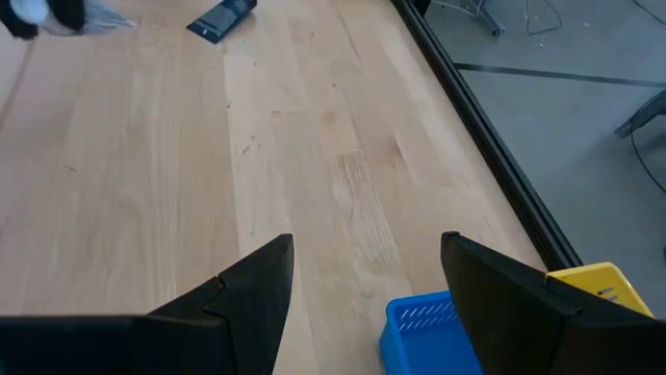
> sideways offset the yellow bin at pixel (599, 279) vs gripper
21.9 cm to the right
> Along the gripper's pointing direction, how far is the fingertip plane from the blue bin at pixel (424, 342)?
10.9 cm
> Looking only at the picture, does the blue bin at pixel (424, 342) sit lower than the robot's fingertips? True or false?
true
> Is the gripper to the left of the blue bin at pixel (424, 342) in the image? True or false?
true
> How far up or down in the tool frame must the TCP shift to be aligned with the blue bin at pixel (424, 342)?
15.0 cm down
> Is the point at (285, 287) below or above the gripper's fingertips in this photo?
below
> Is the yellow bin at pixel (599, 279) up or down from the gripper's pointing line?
down
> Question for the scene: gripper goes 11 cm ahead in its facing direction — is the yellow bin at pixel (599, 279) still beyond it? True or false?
true
